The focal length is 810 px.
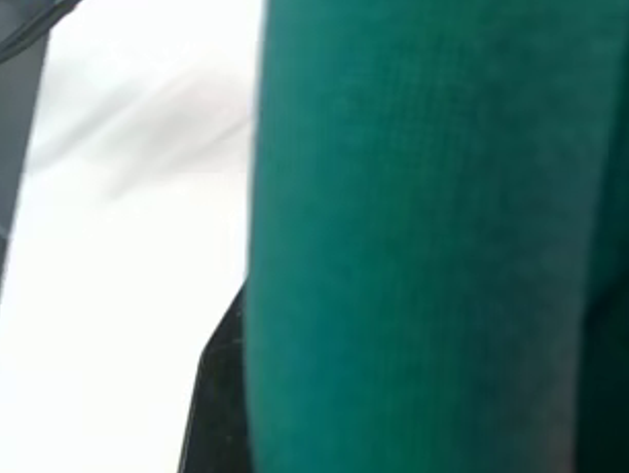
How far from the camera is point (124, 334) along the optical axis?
1.127 ft

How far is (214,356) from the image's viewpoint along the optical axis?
71 millimetres

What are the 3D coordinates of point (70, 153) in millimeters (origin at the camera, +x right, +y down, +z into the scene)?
(-135, -47, 453)

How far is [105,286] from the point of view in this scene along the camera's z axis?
36.5 centimetres

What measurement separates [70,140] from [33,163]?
0.03 meters

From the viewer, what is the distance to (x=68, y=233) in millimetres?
394

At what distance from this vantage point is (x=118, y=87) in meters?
0.51

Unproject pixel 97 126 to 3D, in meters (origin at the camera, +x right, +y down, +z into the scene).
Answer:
(-0.126, -0.065, 0.472)

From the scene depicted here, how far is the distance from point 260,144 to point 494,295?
2.0 cm

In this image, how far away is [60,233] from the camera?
0.40 m

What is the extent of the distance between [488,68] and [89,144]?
0.43 meters

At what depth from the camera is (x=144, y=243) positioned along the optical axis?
0.38 m

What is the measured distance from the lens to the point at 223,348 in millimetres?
71

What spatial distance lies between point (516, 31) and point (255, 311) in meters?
0.03

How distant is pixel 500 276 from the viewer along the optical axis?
5.1 cm

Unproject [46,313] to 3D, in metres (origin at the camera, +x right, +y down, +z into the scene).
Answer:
(-0.116, 0.033, 0.359)
